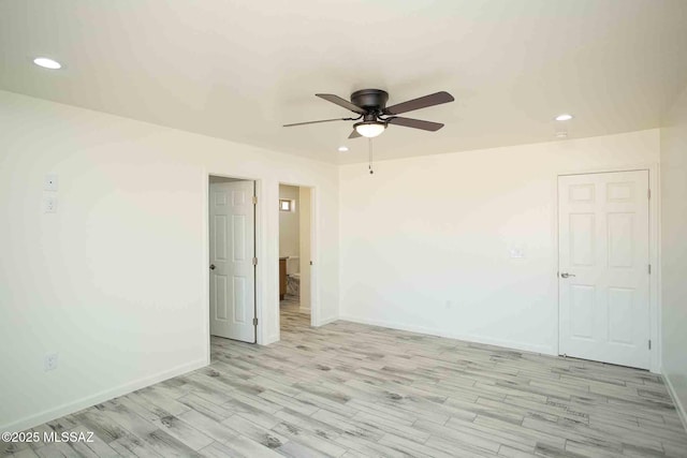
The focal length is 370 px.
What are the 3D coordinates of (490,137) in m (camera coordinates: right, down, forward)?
(1.63, -1.02, 4.13)

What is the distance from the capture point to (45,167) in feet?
9.46

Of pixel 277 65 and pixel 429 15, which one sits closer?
pixel 429 15

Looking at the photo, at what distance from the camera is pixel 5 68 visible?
2287mm

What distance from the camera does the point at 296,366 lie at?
4.04 meters

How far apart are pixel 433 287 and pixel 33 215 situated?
14.5 feet

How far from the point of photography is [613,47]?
81.0 inches

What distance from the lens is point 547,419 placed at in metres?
2.88

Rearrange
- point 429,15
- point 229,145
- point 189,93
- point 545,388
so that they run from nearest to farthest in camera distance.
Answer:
point 429,15 < point 189,93 < point 545,388 < point 229,145

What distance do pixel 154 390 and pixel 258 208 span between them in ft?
7.54

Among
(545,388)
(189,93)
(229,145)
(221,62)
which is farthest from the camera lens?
(229,145)

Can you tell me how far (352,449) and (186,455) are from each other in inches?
43.6

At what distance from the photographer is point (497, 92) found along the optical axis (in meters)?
2.74

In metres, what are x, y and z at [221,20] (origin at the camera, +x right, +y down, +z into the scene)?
(-0.59, -1.00, 1.79)

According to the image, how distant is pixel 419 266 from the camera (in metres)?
5.30

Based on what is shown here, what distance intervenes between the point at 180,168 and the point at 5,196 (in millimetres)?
1417

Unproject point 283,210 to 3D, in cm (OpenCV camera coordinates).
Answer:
(-145, -44, 903)

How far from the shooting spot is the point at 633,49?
2084 millimetres

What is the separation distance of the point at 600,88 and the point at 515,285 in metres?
2.59

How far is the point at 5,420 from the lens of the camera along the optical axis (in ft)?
8.81

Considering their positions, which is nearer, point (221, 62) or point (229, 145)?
point (221, 62)

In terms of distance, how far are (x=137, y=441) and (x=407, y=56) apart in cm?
314

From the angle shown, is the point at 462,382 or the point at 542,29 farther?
the point at 462,382
